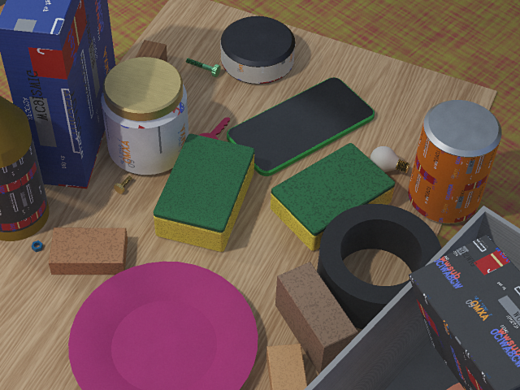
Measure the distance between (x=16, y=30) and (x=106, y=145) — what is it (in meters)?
0.223

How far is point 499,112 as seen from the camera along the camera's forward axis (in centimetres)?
106.6

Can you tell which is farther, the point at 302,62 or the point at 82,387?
the point at 302,62

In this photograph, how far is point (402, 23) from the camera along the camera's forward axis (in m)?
1.157

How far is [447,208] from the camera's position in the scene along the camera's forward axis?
3.078 ft

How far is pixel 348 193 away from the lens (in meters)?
0.942

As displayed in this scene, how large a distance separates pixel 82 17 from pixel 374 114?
1.120ft

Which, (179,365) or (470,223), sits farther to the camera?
(179,365)

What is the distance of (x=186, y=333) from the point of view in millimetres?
869

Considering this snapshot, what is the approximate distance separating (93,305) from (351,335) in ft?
0.784

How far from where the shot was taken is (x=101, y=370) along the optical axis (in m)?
0.837

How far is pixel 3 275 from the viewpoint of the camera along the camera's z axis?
90.9 cm

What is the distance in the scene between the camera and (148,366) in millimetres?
847

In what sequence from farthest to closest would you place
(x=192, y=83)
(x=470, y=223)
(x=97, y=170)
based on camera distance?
(x=192, y=83)
(x=97, y=170)
(x=470, y=223)

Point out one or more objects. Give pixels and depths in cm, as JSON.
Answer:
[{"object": "box", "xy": [314, 314], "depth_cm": 83.1}, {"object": "jar", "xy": [145, 114], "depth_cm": 92.1}]

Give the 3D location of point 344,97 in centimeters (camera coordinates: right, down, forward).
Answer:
(9.5, -10.9, 106.1)

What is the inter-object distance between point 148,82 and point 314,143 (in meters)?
0.193

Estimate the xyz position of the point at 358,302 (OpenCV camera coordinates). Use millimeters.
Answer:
(88, 96, 850)
